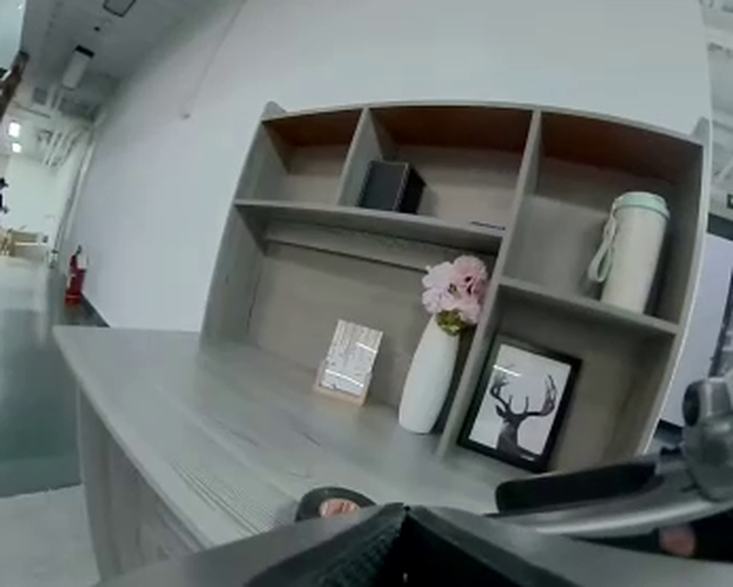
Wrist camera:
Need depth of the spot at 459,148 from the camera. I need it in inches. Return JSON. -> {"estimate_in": 24.3}
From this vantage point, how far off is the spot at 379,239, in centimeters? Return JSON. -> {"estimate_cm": 65.7}
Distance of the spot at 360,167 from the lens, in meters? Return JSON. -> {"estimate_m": 0.600}
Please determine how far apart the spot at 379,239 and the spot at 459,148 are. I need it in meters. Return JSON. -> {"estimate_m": 0.247}
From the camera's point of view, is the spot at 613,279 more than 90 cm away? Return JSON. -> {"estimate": false}
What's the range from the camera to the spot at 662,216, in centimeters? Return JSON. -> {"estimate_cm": 35.3}
